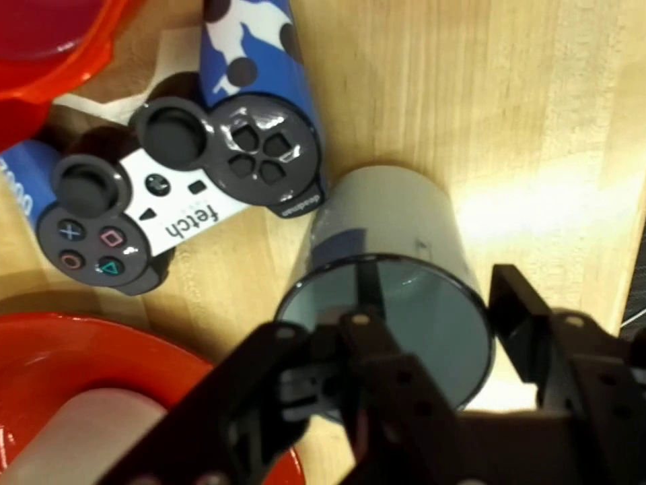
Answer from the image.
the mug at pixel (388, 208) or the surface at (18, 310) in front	mug at pixel (388, 208)
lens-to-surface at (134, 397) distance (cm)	30.4
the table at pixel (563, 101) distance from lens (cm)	20.7
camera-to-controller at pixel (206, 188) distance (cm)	20.4
